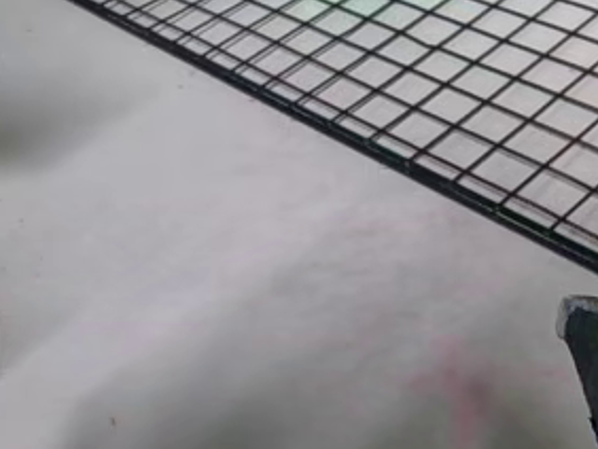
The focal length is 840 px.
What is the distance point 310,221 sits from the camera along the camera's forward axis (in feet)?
0.631

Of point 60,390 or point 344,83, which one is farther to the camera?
point 344,83

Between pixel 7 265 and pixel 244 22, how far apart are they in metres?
0.107

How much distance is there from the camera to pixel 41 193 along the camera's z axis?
0.206 metres

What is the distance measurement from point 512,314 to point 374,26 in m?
0.108

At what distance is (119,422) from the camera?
157 mm

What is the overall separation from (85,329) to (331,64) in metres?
0.103

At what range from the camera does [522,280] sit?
17.4 cm

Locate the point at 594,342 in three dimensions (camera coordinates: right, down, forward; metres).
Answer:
(0.034, 0.014, 0.100)

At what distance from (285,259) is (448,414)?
0.167ft

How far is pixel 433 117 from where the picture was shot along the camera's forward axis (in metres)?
0.213

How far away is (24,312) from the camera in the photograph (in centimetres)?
17.9

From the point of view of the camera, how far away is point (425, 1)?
252mm

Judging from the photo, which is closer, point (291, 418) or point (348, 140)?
point (291, 418)

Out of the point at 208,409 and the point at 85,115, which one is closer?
the point at 208,409

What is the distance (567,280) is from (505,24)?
3.67 inches

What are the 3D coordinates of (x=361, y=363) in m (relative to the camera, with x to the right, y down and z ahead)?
(0.012, 0.027, 0.163)

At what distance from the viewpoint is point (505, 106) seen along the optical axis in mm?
214

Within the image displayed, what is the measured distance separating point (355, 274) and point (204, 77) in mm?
85

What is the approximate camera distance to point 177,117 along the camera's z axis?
0.223 meters

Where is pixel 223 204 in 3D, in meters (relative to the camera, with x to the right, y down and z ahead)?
(-0.018, -0.005, 0.198)
